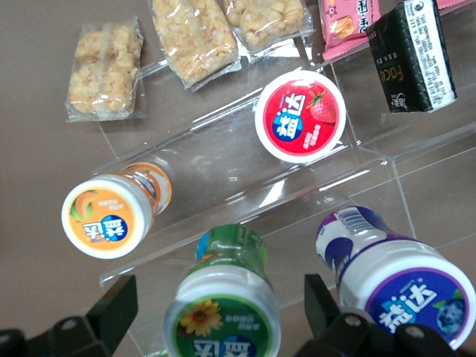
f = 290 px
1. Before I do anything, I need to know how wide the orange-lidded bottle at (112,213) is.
~0.053 meters
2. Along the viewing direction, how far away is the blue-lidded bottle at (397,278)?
~0.121 meters
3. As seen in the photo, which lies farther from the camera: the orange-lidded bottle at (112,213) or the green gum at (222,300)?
The orange-lidded bottle
